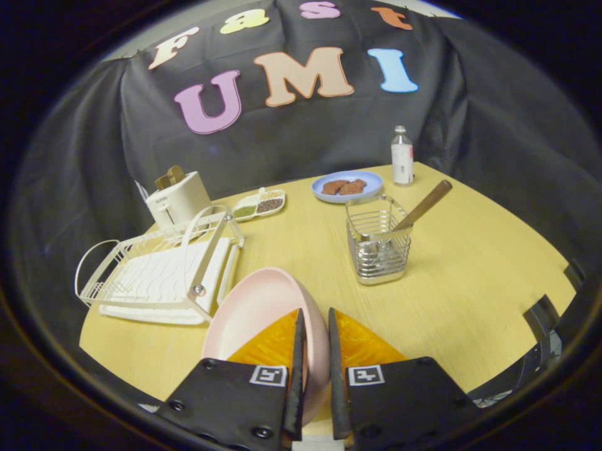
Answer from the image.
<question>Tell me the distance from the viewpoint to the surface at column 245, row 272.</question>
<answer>The surface at column 245, row 272 sits about 35.8 centimetres away.</answer>
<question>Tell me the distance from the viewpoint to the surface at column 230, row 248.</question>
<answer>The surface at column 230, row 248 sits about 43.2 centimetres away.</answer>
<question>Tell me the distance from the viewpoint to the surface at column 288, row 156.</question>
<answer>The surface at column 288, row 156 sits about 81.3 centimetres away.</answer>
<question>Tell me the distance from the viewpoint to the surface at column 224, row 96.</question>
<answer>The surface at column 224, row 96 sits about 64.4 centimetres away.</answer>
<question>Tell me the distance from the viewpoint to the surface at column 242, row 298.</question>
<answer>The surface at column 242, row 298 sits about 23.4 centimetres away.</answer>
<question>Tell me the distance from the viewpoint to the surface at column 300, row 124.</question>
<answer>The surface at column 300, row 124 sits about 73.8 centimetres away.</answer>
